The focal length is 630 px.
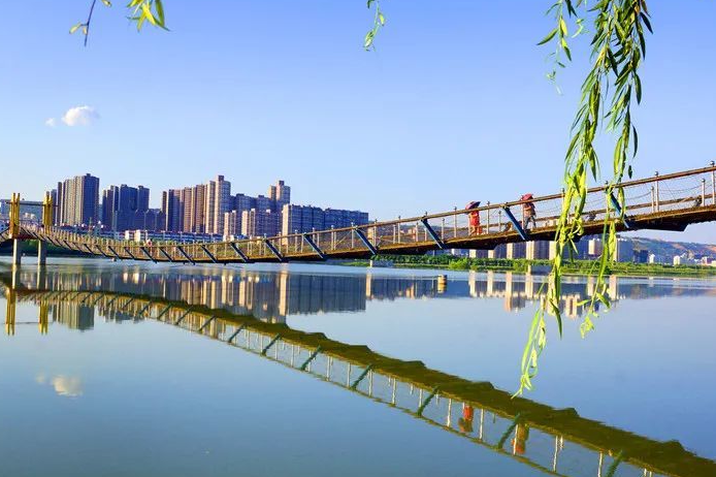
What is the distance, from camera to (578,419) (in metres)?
11.3

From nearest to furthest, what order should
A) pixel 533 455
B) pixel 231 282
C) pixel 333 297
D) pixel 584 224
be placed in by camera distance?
1. pixel 533 455
2. pixel 584 224
3. pixel 333 297
4. pixel 231 282

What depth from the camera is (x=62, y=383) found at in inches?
488

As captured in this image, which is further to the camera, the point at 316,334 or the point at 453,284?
the point at 453,284

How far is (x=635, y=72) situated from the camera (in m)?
3.76

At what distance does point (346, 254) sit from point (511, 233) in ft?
29.3

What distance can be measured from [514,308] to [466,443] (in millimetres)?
27045

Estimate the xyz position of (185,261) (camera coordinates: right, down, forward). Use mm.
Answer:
(-11644, 1571, 42417)

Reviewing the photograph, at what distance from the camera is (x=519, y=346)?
20300mm

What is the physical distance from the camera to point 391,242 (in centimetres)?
2274

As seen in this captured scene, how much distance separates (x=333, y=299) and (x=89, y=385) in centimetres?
2589

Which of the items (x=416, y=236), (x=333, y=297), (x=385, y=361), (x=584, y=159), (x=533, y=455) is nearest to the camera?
(x=584, y=159)

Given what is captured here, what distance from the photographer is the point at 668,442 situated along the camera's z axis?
33.0ft

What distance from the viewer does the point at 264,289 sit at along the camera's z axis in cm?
4596

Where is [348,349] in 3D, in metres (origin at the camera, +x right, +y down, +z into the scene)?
(-0.28, 3.25, 18.36)

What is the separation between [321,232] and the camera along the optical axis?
2553cm

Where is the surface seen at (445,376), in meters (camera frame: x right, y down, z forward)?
(2.06, 3.26, 14.80)

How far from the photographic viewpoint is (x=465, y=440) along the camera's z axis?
9601 millimetres

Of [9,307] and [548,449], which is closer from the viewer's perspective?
[548,449]

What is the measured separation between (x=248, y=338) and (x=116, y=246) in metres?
40.2

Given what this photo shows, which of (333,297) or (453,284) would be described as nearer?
(333,297)

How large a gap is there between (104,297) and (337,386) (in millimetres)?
23406

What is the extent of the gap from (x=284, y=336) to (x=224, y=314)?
6770 mm
